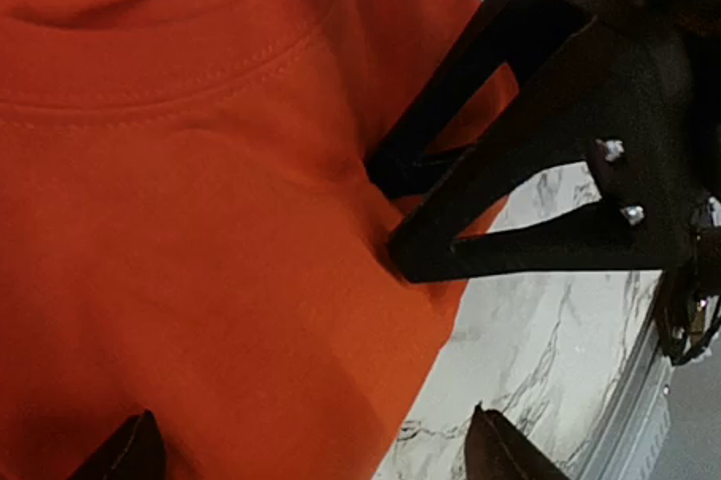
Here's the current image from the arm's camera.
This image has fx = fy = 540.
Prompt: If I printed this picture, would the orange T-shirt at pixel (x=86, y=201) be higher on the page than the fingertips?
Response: yes

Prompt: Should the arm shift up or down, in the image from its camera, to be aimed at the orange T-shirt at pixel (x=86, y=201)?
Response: up

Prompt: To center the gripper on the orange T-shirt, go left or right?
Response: left

